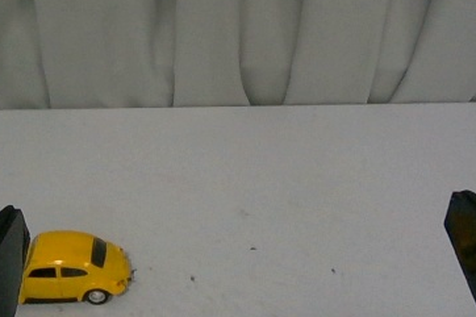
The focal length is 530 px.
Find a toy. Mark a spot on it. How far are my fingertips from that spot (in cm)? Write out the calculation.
Where the fingertips would meet: pixel (212, 209), depth ≈ 10.0 cm
Toy: pixel (72, 266), depth ≈ 34.2 cm
Ahead = object depth - fingertip depth = 34.2 - 10.0 = 24.2 cm
Right of the fingertips ≈ -7.2 cm
Down from the fingertips ≈ 9.2 cm
Total distance = sqrt(ahead^2 + right^2 + down^2) = sqrt(24.2^2 + (-7.2)^2 + 9.2^2) = 26.9 cm
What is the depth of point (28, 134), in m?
0.588
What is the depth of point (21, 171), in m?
0.532
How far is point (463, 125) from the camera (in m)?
0.605
